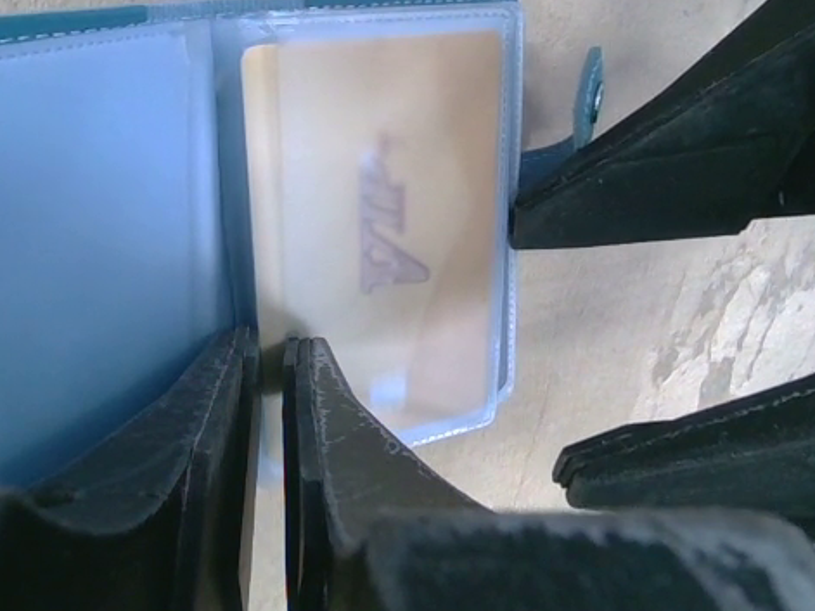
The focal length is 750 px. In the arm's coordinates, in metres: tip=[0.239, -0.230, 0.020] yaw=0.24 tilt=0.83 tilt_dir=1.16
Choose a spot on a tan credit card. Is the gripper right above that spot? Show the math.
Tan credit card: at (383, 222)
Going straight down, the gripper lands at: (239, 328)
Error right in the picture ≈ 0.020 m
Error up in the picture ≈ 0.025 m
Picture right, in the arm's axes = (cos(yaw), sin(yaw)) = (cos(0.24), sin(0.24)) = (0.971, 0.238)
Picture up, in the arm's axes = (-sin(yaw), cos(yaw)) = (-0.238, 0.971)
Move = error right · picture right + error up · picture up = 0.020 · (0.971, 0.238) + 0.025 · (-0.238, 0.971) = (0.013, 0.029) m
Target = tip + move = (0.239, -0.230) + (0.013, 0.029) = (0.252, -0.201) m
Length of the move = √(0.013² + 0.029²) = 0.032 m
Lined up (within 0.02 m)? 0.032 ≥ 0.02, so no
